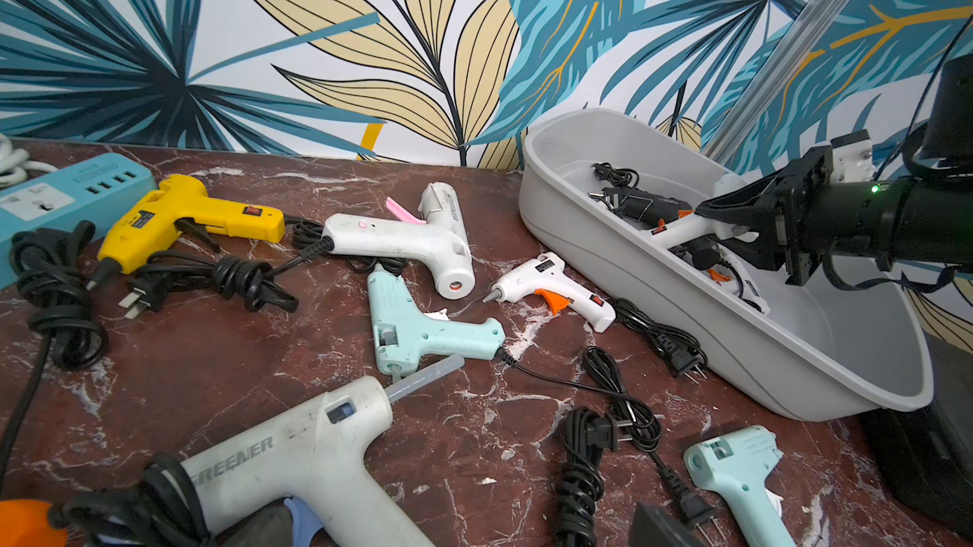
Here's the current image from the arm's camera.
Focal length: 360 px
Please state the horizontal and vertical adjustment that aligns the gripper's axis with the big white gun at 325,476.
Left: 7.9 centimetres / down: 8.6 centimetres.
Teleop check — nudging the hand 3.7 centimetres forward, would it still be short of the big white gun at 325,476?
Yes.
